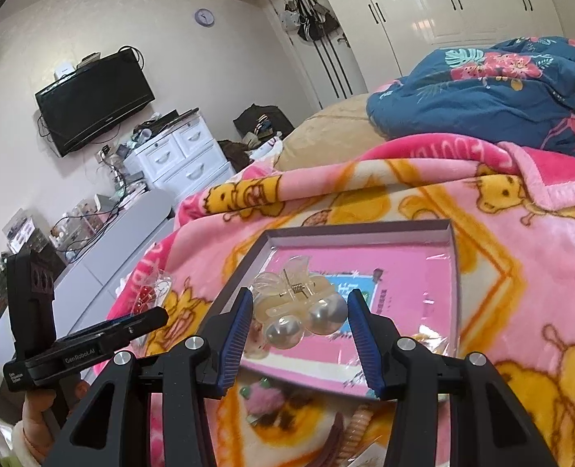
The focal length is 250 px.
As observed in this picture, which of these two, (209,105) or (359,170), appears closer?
(359,170)

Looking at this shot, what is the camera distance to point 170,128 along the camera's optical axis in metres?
1.324

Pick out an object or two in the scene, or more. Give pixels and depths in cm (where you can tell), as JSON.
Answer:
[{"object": "translucent pearl hair clip", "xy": [298, 312], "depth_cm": 10.9}, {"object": "wall television", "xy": [93, 103]}]

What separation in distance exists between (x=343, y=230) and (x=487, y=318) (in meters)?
0.238

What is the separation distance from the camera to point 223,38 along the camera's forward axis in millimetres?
1939

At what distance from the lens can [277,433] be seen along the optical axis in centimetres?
19.4

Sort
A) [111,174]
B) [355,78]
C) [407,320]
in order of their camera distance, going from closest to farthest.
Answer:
[407,320] → [111,174] → [355,78]

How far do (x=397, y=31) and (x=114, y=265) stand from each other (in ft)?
9.336

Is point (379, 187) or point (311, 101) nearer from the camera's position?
point (379, 187)

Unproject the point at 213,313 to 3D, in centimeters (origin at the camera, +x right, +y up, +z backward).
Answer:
(-10.7, -11.4, -33.5)

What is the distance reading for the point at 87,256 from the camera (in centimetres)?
90.4

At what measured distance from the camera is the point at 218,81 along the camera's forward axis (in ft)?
6.445

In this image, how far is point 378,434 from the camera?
16.1cm

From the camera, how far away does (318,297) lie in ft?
0.374

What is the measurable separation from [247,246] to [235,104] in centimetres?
212.8

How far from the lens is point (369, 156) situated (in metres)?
0.487

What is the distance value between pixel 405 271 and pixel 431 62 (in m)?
0.559

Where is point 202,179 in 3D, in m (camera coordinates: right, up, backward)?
(-0.545, 0.345, -1.519)
